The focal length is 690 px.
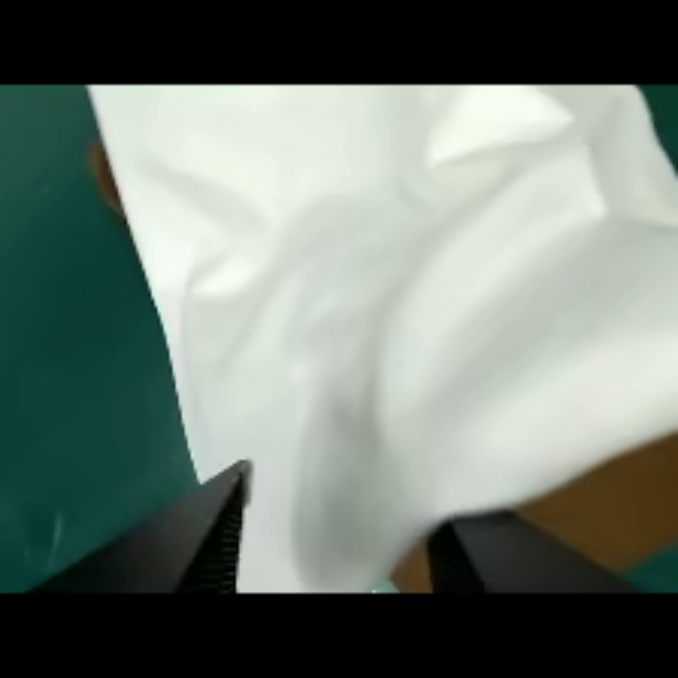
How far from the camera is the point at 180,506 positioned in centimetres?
13.6

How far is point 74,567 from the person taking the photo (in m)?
0.111

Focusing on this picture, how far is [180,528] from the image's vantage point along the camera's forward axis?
4.99 inches

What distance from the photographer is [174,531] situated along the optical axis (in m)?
0.125

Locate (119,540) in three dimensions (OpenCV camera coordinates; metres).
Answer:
(-0.030, 0.029, 0.121)

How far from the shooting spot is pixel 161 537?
122 millimetres

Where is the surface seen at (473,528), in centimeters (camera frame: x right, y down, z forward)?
(3.5, 3.0, 13.7)

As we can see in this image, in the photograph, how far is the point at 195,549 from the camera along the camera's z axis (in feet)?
0.398

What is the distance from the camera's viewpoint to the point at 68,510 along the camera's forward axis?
430mm

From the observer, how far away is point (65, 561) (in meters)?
0.433

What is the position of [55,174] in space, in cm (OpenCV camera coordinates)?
(-14.3, -12.1, 41.6)

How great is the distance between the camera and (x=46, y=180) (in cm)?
41.8
